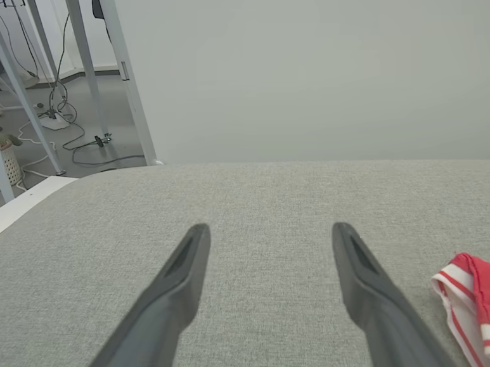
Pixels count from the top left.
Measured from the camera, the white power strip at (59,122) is 1.740m away.
